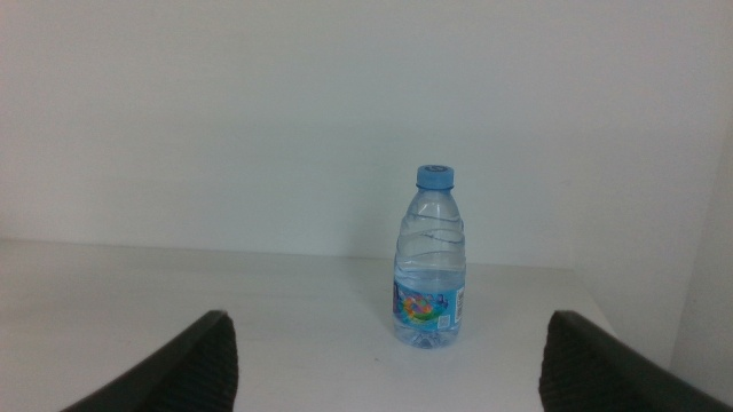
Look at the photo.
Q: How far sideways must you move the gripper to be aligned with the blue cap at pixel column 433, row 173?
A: Right by 0.049 m
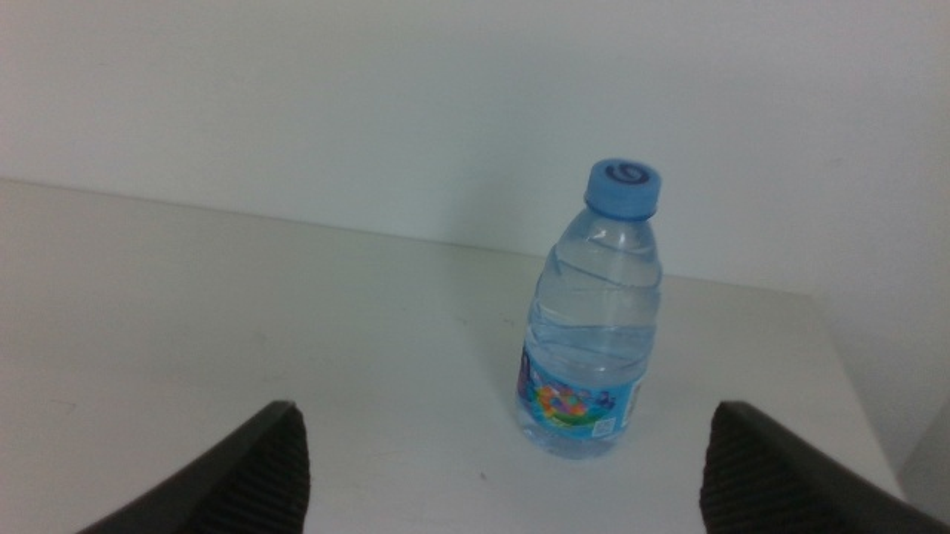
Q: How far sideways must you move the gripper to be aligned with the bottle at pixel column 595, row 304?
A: Right by 0.050 m
